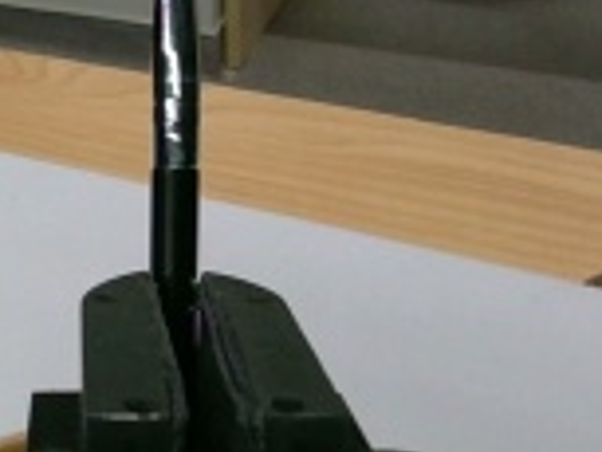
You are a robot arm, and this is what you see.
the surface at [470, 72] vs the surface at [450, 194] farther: The surface at [470, 72].
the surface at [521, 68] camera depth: 5 feet.
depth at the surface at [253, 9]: 5 feet.
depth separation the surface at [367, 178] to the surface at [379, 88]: 4 feet.
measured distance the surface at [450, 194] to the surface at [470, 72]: 4 feet.
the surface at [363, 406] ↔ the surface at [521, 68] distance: 5 feet.
